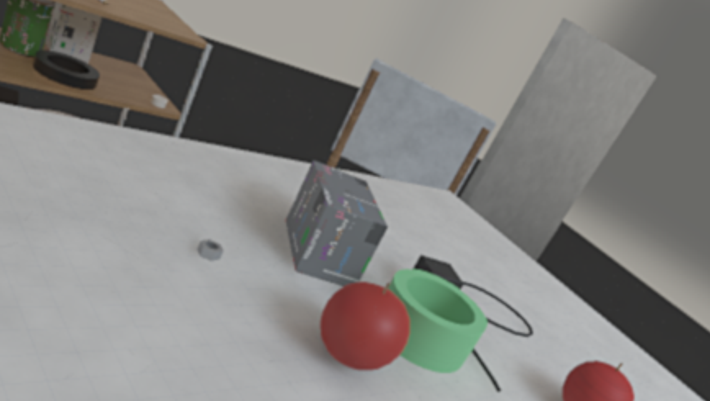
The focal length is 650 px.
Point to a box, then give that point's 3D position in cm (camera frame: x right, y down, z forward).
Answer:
(334, 226), at (-1.9, 2.6, 62.7)

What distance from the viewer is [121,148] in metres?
0.720

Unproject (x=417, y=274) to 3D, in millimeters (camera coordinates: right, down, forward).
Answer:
(64, 75, 647)

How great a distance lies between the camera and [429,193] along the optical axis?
110.7cm

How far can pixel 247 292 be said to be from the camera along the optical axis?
57.0 centimetres

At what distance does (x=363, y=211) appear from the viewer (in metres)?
0.644

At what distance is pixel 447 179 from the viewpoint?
2063mm

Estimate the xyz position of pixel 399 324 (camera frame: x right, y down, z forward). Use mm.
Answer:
(36, 100, 510)

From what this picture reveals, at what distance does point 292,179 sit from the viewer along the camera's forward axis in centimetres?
87.0

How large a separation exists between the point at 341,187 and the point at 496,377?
0.250m

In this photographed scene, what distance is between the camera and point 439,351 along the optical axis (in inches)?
22.75

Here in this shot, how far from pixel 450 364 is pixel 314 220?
0.190 metres

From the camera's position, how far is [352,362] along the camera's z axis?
1.667 ft
